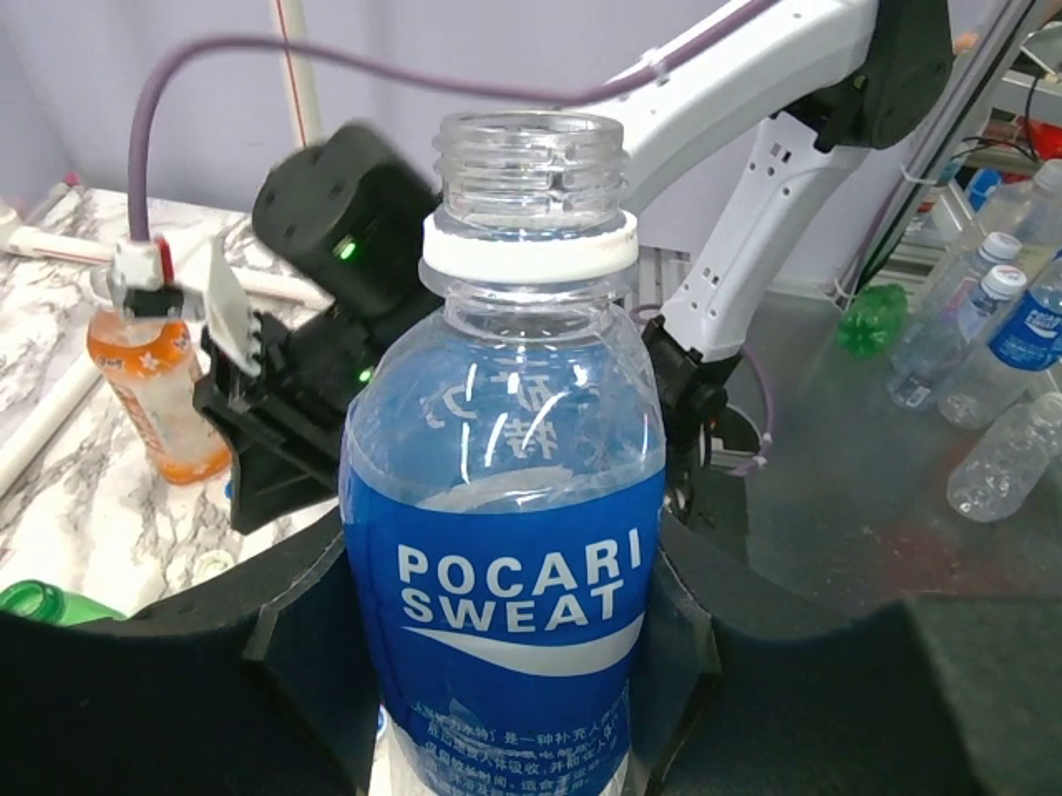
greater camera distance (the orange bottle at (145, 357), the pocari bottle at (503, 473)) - the orange bottle
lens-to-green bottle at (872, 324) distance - 76.9 centimeters
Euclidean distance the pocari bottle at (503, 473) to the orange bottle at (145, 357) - 46.8 centimeters
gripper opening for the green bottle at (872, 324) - 6.6 centimeters
